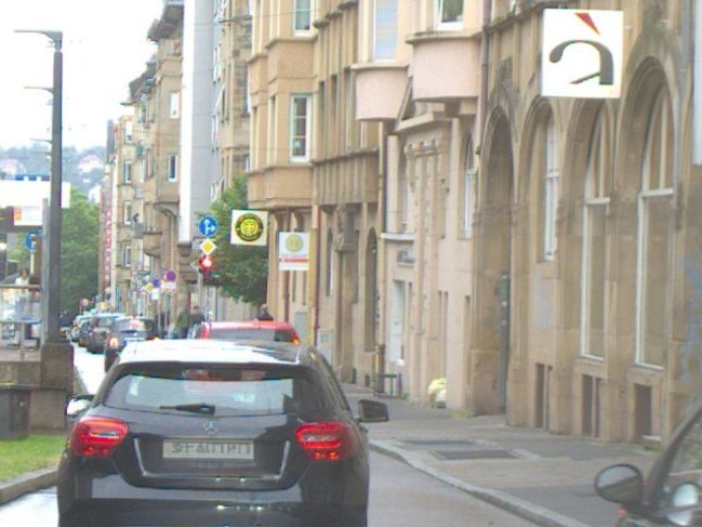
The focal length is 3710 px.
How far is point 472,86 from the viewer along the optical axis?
58.4 meters

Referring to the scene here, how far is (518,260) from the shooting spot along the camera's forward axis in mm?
56003

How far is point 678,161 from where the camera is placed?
42677 mm

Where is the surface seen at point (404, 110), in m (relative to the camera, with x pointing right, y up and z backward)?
(0.98, 2.81, -69.08)

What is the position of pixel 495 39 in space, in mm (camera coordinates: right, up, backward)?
(2244, 3455, -58143)

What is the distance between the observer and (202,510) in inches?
788

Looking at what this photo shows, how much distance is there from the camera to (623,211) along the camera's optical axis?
47111 mm

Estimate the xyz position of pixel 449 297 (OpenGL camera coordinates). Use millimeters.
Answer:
(1734, -590, -65516)

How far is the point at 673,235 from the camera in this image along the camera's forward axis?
1682 inches

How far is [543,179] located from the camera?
184ft

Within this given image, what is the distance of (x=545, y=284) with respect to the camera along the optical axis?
56171 mm

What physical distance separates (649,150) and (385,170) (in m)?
36.0

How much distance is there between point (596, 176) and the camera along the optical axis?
47332 millimetres
